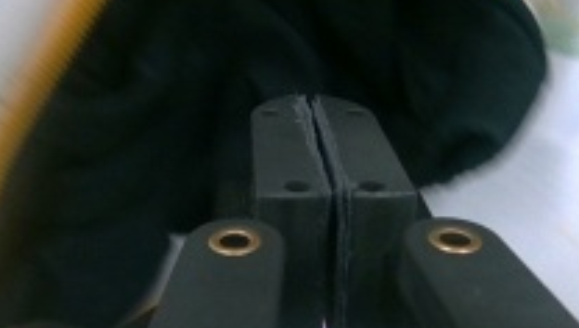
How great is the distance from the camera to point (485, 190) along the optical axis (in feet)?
0.536

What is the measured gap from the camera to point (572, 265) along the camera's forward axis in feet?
0.494

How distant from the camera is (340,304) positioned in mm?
84

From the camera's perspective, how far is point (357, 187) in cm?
8.2

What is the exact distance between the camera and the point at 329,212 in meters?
0.082

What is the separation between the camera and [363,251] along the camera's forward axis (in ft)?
0.266

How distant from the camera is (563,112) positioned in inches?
6.99

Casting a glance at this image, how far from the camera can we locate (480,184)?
16.4cm
